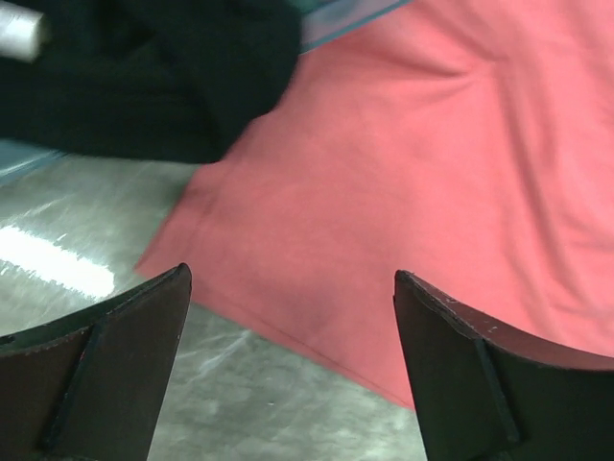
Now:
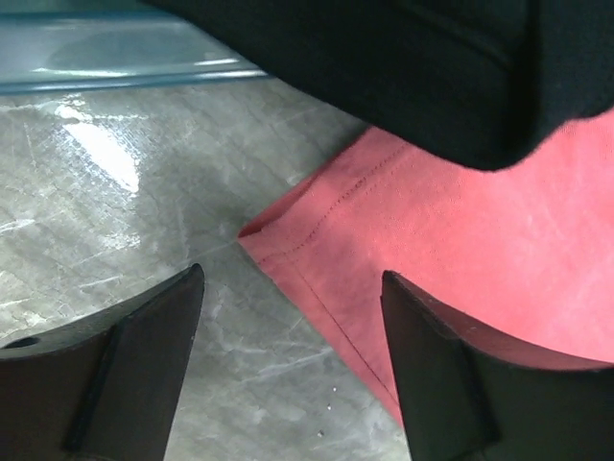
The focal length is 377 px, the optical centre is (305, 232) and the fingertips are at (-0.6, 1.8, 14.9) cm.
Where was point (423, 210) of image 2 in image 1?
[272, 200]
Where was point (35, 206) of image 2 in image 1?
out of view
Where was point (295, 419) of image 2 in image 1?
[245, 398]
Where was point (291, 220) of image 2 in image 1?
[168, 241]
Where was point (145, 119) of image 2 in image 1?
[30, 210]
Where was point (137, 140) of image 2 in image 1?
[29, 226]
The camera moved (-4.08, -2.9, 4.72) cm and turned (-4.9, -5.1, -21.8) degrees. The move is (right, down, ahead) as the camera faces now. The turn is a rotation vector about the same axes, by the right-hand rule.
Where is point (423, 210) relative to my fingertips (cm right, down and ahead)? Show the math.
Same point in image 1: (272, 200)
Lens distortion: small
Without the rotation = (272, 200) rotated by (4.9, 5.1, 21.8) degrees = (325, 164)
Disparity in x = 325 - 423 = -98 px
Pixels from centre = 325 - 305 = 20 px
Depth = (focal length * move right - pixels from centre * move ahead) / disparity = (377 * (-4.08) - 20 * 4.72) / (-98) = (-1538.16 - 94.4) / (-98) = -1632.56 / (-98) = 16.7 cm
Right of the camera = (x - centre x) * depth / focal length = (423 - 305) * 16.7 / 377 = 5.2 cm
Down from the camera = (y - centre y) * depth / focal length = (210 - 232) * 16.7 / 377 = -1.0 cm
Offset = (right, down, depth) - fingertips = (5.2, -1.0, 16.7) - (-0.6, 1.8, 14.9) = (5.8, -2.8, 1.8) cm
Would closing now pinch that exact spot? no
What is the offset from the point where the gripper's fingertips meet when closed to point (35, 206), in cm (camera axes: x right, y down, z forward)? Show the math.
Same point in image 1: out of view, so can't triangulate
Estimated depth ≈ 13.5 cm
Right of the camera = (x - centre x) * depth / focal length = (35 - 305) * 13.5 / 377 = -9.7 cm
Down from the camera = (y - centre y) * depth / focal length = (206 - 232) * 13.5 / 377 = -0.9 cm
Offset = (right, down, depth) - fingertips = (-9.7, -0.9, 13.5) - (-0.6, 1.8, 14.9) = (-9.1, -2.7, -1.4) cm
Would closing now pinch that exact spot? no
